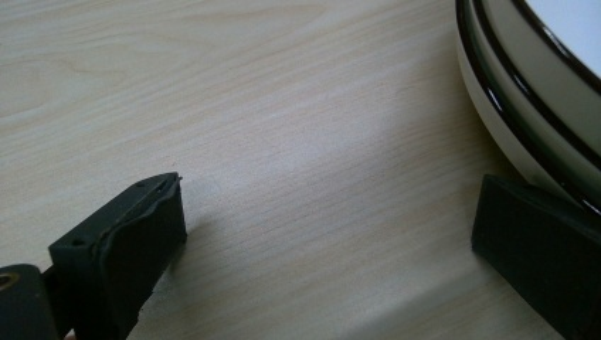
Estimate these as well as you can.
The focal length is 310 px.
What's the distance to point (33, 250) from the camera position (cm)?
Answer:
10 cm
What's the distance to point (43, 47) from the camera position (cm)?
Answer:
14 cm
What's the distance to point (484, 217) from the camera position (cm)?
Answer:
8 cm
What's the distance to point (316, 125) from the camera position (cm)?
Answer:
12 cm
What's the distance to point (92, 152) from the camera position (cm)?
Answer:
11 cm
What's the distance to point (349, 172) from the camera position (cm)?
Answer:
11 cm
